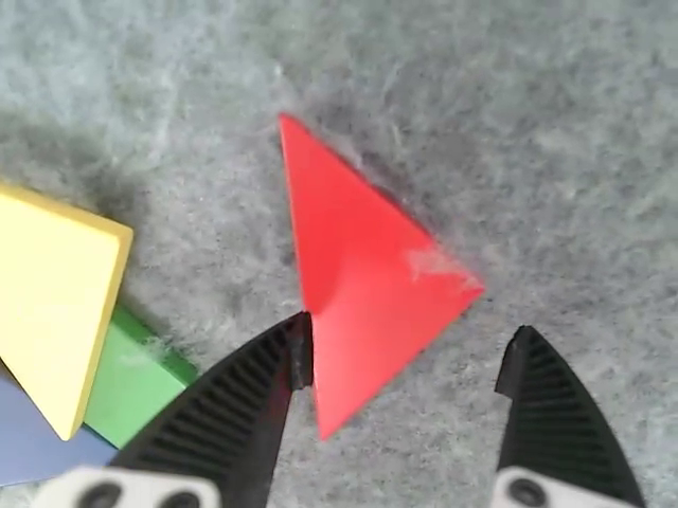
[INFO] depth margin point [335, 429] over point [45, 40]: 3.1 cm.
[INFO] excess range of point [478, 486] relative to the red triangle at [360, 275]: 2.4 cm.
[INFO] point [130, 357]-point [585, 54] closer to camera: Point [585, 54].
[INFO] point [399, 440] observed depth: 15.3 cm.
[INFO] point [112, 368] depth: 14.2 cm.
